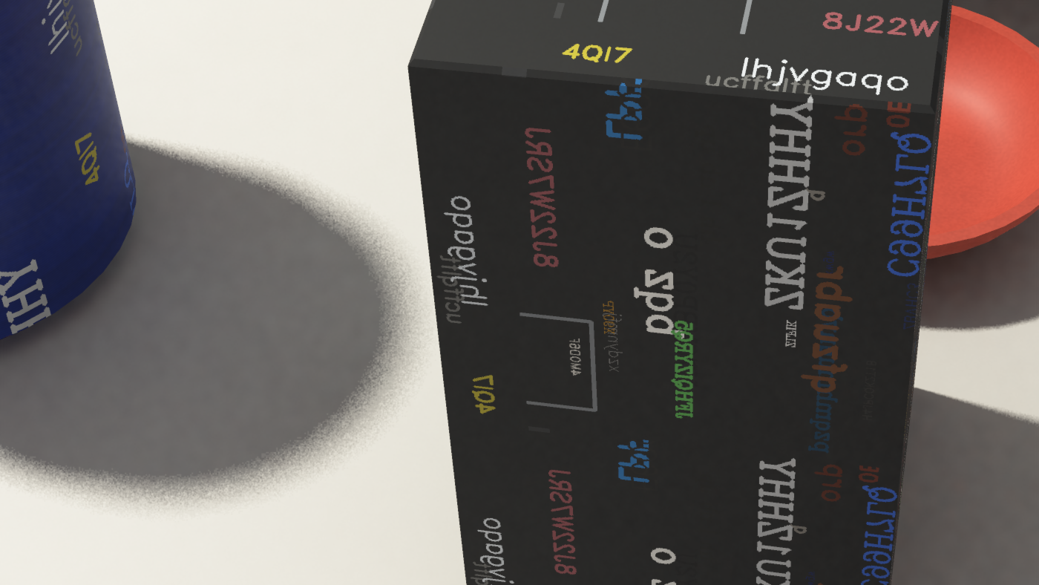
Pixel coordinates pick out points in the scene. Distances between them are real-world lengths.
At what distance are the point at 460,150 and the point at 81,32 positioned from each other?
14.1 cm

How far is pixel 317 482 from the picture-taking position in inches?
17.31

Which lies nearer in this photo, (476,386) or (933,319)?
(476,386)

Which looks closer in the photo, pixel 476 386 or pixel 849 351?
pixel 849 351

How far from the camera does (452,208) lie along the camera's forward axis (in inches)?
13.36

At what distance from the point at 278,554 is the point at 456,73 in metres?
0.14

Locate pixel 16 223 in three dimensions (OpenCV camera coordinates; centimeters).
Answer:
(-9.7, -1.3, 44.7)

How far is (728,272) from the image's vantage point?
13.27 inches

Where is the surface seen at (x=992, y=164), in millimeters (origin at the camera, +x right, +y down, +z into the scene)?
(99, -27, 486)

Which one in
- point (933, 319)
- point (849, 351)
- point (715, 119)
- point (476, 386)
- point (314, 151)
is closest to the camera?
point (715, 119)

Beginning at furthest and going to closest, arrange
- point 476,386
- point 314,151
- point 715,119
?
1. point 314,151
2. point 476,386
3. point 715,119

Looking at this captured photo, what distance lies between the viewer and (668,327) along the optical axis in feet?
1.14

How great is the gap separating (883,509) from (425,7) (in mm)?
216

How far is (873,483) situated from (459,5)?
0.334 feet

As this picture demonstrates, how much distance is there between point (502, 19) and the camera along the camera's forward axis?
32.6 centimetres

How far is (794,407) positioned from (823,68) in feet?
0.20

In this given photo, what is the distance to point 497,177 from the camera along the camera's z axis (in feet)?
1.09

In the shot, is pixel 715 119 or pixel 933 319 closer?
pixel 715 119

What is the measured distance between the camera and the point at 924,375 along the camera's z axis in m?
0.45

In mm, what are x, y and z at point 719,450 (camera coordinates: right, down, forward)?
(32, 25, 366)

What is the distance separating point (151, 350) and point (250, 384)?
2.3 cm

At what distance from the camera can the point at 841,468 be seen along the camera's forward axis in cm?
36.3

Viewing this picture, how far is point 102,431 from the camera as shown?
452 millimetres
